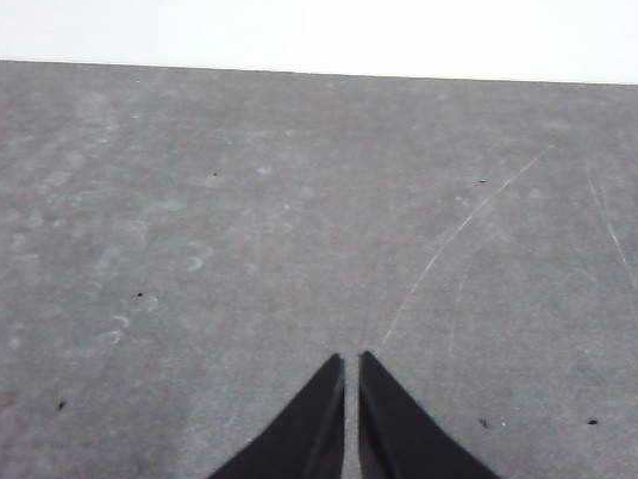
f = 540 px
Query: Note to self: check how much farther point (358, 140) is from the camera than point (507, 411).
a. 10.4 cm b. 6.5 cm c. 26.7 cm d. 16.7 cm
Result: c
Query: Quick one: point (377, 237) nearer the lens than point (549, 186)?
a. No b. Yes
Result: b
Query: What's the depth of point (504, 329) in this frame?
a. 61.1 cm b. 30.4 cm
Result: b
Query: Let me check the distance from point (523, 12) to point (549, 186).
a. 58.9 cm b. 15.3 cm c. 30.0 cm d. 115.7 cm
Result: c
